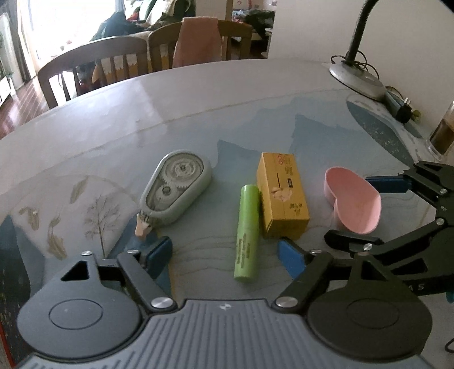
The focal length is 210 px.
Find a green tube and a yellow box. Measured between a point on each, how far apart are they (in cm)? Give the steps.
Green tube: pixel (247, 232), depth ≈ 15.8 cm
Yellow box: pixel (282, 196), depth ≈ 16.0 cm
Gap in the image plane ≈ 3.9 cm
Depth gap = 16.0 − 15.8 = 0.2 cm
Distance = √(gap in the image plane² + depth gap²) = √(3.9² + 0.2²) = 3.9 cm
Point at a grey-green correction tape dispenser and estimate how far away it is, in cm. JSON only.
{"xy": [177, 188], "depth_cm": 17.9}
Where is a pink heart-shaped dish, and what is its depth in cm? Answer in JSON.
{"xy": [355, 206], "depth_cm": 17.8}
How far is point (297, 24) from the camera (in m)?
0.70
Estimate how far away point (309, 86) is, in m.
0.37
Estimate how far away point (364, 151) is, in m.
0.26
